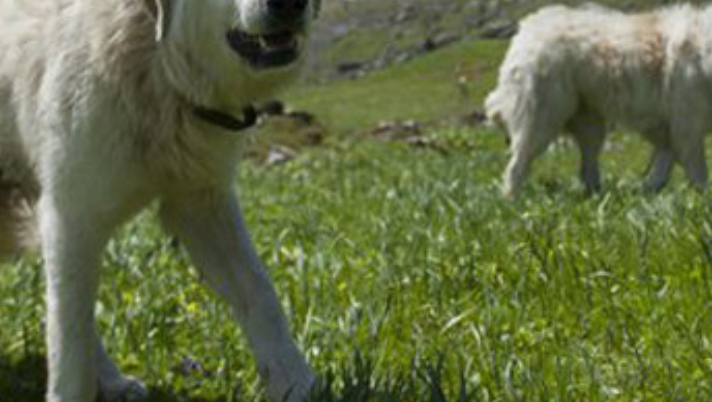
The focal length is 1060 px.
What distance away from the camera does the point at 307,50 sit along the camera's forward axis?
12.7 ft

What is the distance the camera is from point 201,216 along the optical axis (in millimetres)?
4455

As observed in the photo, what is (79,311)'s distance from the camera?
4.06m

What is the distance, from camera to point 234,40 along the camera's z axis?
3.72m

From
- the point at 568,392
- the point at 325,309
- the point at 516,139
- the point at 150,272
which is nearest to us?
the point at 568,392

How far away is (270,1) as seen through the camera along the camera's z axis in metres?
3.49

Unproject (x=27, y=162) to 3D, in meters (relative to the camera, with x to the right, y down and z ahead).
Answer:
(-1.43, -0.17, 4.57)

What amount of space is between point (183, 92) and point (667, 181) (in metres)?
9.64

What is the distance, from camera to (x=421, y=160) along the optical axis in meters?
17.1

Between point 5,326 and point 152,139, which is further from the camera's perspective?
point 5,326

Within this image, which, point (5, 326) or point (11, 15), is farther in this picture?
point (5, 326)

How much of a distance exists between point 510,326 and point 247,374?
4.00ft

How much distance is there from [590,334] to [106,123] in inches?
89.0

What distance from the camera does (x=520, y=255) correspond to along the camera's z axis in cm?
583

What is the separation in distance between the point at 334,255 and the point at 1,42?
271cm

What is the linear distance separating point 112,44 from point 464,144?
17.7m

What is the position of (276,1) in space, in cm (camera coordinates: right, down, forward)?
(-26, -66, 349)

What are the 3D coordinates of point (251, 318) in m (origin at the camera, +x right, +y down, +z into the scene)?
(-0.43, 0.48, 4.30)

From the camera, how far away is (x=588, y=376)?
155 inches

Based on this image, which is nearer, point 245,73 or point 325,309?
point 245,73

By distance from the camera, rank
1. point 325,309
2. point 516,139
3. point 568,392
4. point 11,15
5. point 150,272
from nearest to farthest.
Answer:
1. point 568,392
2. point 11,15
3. point 325,309
4. point 150,272
5. point 516,139

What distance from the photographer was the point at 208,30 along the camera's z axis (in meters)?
3.77

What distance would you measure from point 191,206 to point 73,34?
2.80 feet
